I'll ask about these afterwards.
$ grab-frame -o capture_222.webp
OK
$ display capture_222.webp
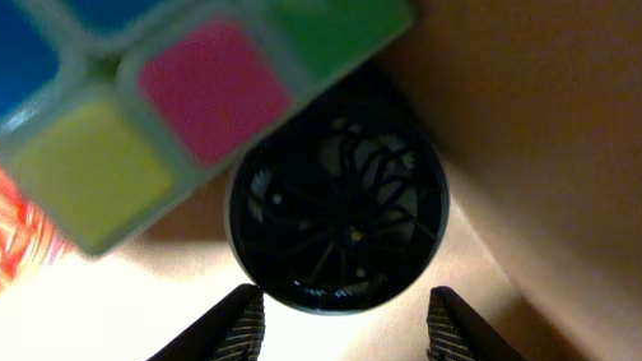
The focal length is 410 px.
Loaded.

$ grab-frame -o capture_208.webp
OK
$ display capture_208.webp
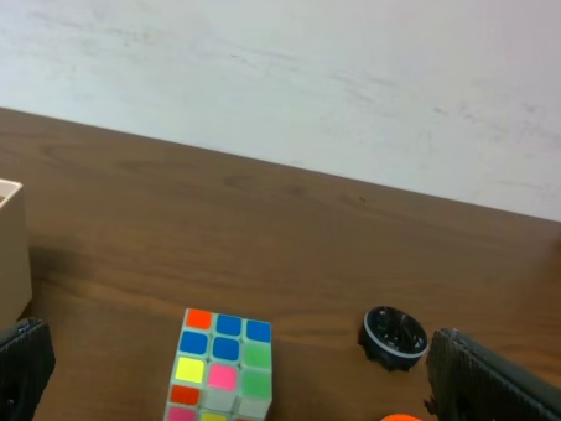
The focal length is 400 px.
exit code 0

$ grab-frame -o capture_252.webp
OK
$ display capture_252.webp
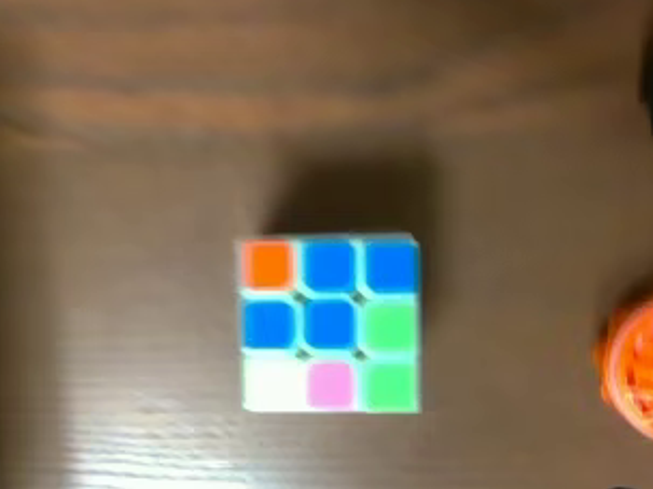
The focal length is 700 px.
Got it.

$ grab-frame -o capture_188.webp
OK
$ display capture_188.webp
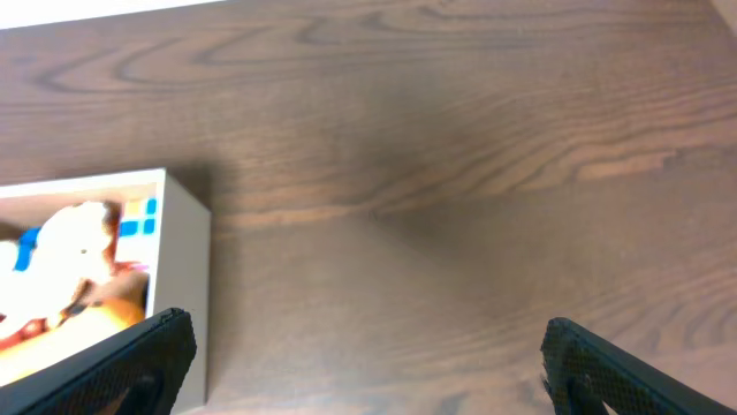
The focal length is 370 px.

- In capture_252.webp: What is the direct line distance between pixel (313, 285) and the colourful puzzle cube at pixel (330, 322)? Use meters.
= 0.013
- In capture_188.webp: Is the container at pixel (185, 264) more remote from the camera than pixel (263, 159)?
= No.
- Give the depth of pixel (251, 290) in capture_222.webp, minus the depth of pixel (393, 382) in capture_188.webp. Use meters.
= -0.239
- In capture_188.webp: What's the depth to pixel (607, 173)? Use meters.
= 0.406
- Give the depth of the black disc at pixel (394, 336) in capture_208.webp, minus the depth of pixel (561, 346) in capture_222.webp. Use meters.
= 0.194
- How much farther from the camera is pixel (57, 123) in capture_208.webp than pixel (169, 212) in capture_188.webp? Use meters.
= 0.242
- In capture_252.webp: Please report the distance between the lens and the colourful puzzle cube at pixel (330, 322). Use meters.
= 0.222
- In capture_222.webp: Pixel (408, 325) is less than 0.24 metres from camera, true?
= Yes.
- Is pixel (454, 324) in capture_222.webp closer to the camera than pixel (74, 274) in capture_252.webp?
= Yes.
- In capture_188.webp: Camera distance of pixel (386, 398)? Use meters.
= 0.328
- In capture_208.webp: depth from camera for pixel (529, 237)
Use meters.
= 0.615
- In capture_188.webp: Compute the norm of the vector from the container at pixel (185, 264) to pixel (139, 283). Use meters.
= 0.072
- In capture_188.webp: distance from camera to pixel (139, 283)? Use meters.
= 0.355
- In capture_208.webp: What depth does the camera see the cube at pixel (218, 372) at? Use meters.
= 0.218
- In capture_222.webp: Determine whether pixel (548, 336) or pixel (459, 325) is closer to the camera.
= pixel (459, 325)
